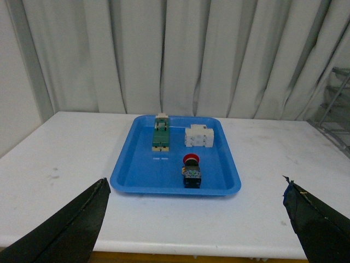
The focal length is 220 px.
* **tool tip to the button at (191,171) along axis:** 277 millimetres
